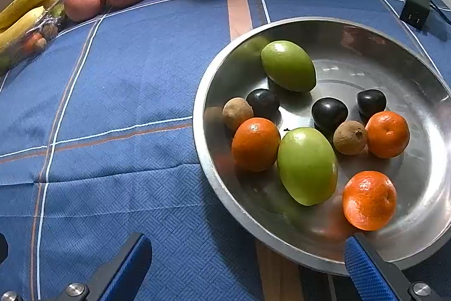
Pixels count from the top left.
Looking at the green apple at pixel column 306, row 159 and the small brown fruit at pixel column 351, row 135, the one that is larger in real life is the green apple.
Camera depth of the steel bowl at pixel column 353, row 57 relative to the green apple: farther.
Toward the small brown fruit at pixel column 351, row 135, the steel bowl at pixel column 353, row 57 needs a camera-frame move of 34 mm left, 90 mm down and 58 mm back.
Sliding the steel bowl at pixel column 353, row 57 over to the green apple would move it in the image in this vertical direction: down.
